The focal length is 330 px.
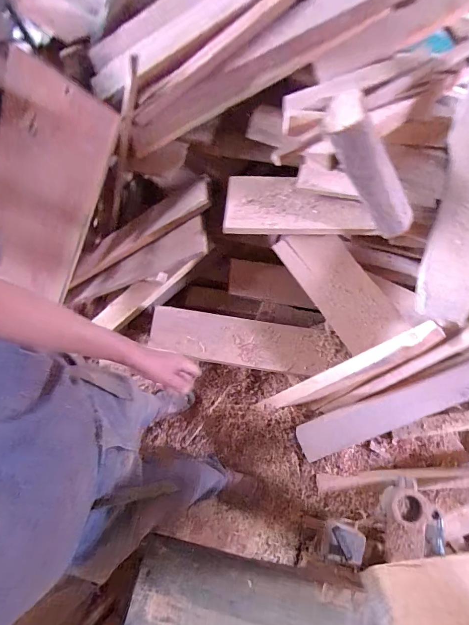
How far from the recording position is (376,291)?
1.041 m

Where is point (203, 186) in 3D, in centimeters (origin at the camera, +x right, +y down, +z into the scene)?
(-10.2, -44.4, 123.7)

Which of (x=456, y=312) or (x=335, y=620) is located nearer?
(x=335, y=620)

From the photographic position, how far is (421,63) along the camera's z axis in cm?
96.7

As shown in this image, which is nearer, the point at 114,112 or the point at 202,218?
the point at 114,112

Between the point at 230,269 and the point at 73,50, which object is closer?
the point at 230,269

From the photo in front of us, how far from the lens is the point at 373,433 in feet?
3.388

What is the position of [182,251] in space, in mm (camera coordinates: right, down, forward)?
(-181, -216, 1258)

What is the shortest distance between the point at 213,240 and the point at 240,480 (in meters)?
0.902

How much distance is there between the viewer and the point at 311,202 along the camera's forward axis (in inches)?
40.07

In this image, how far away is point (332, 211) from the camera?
1.005m

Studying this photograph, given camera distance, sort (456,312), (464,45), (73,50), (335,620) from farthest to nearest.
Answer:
(73,50), (464,45), (456,312), (335,620)

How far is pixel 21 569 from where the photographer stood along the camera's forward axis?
0.277 meters

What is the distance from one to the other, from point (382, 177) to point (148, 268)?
0.872 meters

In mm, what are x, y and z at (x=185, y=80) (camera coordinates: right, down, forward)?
(-152, -756, 1164)

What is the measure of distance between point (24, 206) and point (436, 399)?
156.1 centimetres

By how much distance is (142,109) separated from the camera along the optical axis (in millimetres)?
1133

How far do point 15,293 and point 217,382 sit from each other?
95.7 cm

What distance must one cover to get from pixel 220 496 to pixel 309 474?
1.097ft

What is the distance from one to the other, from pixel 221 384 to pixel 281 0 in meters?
1.279

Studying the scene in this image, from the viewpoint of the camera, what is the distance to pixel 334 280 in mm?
1057

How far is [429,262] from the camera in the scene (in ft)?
2.948

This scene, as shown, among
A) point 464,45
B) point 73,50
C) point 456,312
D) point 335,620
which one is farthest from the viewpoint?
point 73,50
